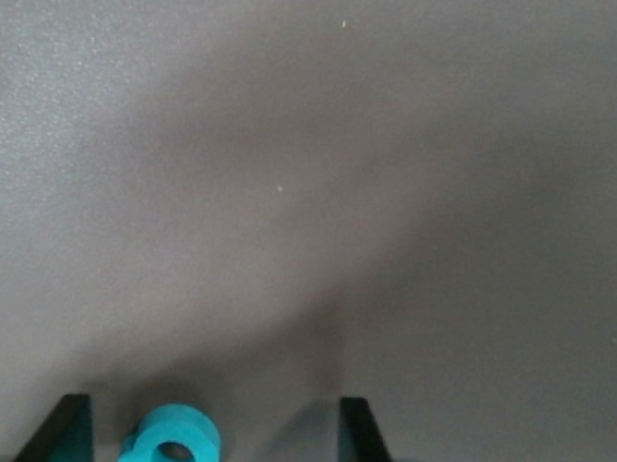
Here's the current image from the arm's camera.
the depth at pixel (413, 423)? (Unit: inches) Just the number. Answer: 6.7
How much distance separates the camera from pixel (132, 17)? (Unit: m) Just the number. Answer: 0.137
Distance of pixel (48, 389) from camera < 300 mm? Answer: yep
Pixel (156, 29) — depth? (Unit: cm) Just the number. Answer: 13.9
